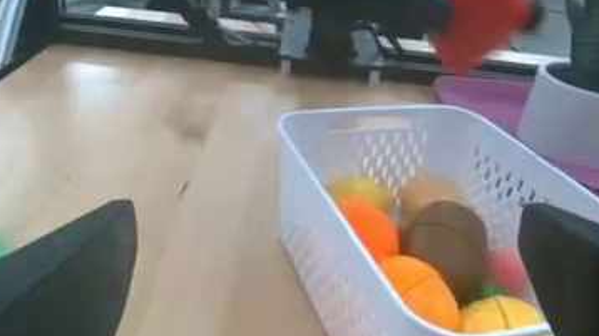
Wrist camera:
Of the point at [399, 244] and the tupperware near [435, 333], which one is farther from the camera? the point at [399, 244]
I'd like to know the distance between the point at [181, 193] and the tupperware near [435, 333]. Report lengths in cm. 24.4 cm
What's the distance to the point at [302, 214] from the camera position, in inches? 12.6 in
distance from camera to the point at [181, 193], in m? 0.409 m
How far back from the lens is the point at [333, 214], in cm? 26.5 cm
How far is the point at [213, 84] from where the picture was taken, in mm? 594 mm
